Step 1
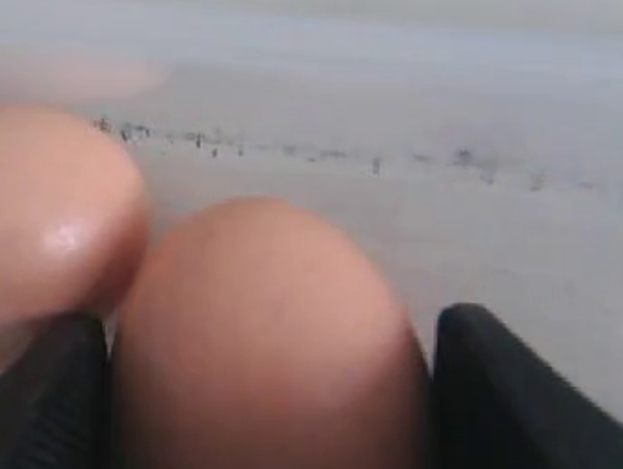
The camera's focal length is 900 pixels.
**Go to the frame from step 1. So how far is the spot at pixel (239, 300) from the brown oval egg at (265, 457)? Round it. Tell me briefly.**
Somewhere around 0.02 m.

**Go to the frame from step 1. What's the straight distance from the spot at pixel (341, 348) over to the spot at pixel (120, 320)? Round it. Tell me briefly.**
Roughly 0.03 m.

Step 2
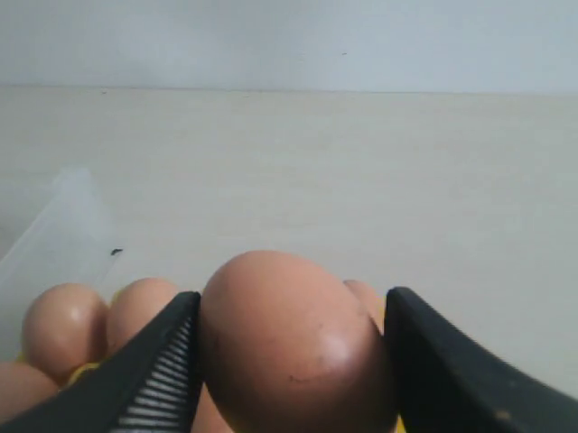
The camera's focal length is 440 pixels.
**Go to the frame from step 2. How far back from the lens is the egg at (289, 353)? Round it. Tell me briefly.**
Maybe 0.08 m.

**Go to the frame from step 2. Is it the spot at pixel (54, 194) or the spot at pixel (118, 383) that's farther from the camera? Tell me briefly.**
The spot at pixel (54, 194) is the more distant one.

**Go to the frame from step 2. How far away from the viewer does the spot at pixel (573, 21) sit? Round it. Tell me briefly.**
About 0.39 m.

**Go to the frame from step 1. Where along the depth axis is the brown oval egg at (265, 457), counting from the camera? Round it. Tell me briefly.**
Its depth is about 0.10 m.

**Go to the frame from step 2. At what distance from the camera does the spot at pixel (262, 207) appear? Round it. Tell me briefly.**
Roughly 0.35 m.

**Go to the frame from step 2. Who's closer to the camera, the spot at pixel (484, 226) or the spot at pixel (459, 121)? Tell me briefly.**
It's the spot at pixel (484, 226).

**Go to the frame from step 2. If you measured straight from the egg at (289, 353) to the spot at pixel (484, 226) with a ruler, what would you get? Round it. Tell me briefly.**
Roughly 0.27 m.

